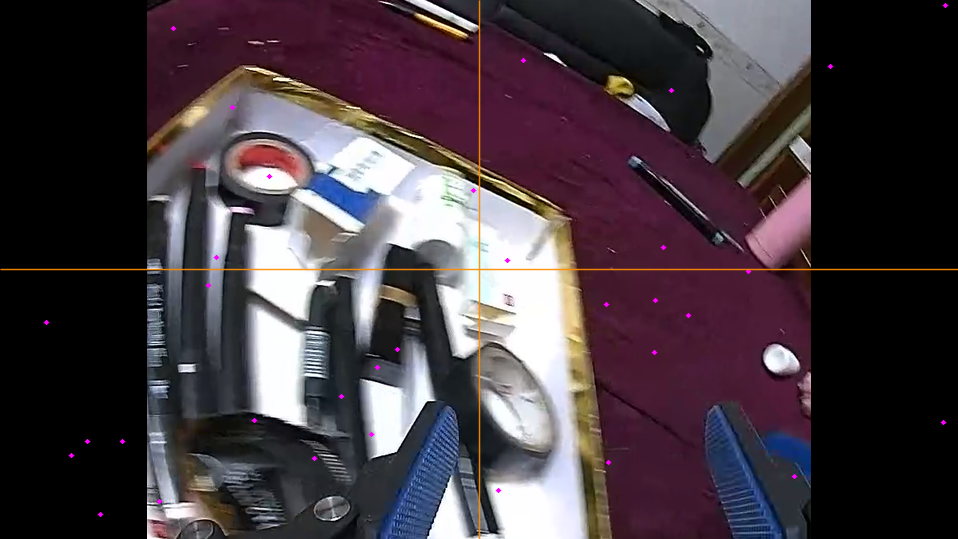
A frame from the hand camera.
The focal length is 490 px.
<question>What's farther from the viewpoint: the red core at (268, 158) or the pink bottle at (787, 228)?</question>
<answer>pink bottle</answer>
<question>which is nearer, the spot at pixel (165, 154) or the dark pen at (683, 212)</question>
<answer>spot at pixel (165, 154)</answer>
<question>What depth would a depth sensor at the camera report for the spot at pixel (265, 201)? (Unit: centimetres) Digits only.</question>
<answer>23.0</answer>
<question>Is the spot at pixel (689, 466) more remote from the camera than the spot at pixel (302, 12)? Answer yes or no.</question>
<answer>No.</answer>
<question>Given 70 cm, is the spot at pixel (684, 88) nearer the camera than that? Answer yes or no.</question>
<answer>No.</answer>
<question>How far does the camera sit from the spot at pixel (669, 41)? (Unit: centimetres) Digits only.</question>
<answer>146.6</answer>
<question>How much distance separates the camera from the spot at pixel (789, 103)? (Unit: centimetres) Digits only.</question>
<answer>145.8</answer>
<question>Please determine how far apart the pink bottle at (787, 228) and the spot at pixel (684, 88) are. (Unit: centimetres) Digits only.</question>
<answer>114.4</answer>
